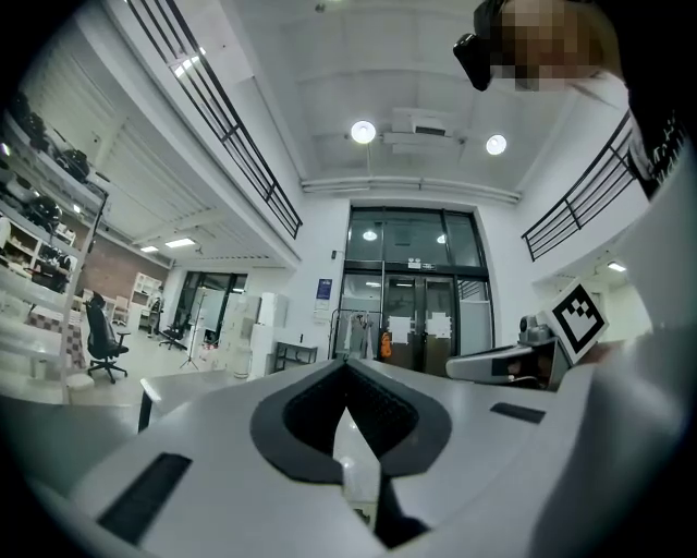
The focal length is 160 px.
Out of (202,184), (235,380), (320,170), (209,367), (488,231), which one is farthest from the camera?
(320,170)

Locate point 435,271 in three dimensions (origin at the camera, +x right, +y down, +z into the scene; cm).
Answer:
(201.6, -19.6, 340.5)

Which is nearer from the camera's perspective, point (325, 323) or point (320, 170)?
point (325, 323)

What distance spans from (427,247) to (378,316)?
6.906ft

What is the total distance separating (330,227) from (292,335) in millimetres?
2658

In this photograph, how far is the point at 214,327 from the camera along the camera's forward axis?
3797mm

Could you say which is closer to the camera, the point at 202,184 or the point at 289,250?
the point at 202,184

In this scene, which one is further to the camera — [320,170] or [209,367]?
[320,170]

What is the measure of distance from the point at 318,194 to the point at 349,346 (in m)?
4.068

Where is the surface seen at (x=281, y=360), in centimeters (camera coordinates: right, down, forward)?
(-122.3, 154.3, 290.0)

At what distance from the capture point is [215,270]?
428.8 cm

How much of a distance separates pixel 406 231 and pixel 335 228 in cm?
181.4

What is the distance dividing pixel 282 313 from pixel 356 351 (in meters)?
1.692

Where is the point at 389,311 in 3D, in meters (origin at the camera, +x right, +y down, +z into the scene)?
(0.941, 0.645, 3.381)

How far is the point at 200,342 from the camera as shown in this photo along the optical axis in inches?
126.51

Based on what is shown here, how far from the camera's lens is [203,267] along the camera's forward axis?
432.1 centimetres

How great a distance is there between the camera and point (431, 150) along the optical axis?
3.014 m

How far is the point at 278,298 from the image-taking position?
123.83 inches

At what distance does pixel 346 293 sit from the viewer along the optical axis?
365.5 cm

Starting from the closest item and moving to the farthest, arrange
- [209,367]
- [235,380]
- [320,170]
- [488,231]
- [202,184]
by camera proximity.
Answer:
[235,380]
[202,184]
[209,367]
[488,231]
[320,170]

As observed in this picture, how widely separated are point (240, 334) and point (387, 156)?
5.550m

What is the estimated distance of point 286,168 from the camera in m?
3.362

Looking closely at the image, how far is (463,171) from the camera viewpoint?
12.287 ft
